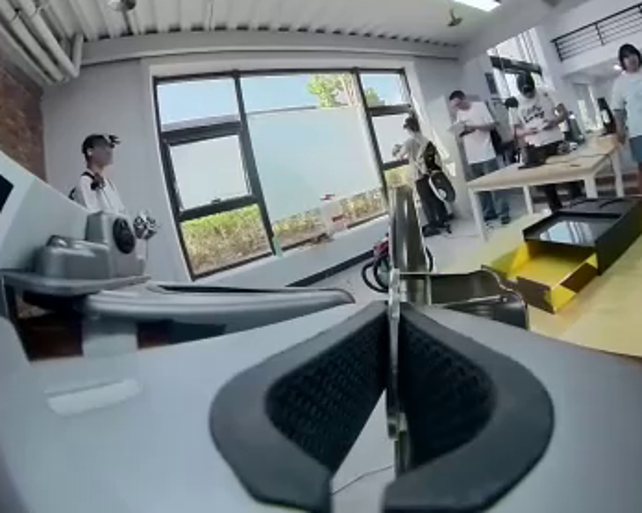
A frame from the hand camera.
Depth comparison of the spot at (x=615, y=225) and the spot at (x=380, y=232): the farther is the spot at (x=380, y=232).
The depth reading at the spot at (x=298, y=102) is 8.3 metres.
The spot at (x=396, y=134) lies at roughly 9.7 metres from the camera.
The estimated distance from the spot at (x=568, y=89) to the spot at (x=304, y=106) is 11.8 metres.
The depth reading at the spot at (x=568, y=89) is 7.8 metres.
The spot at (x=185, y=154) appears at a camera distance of 7.6 metres.
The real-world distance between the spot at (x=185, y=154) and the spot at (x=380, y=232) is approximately 6.4 metres.
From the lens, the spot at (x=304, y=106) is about 8.4 metres away.
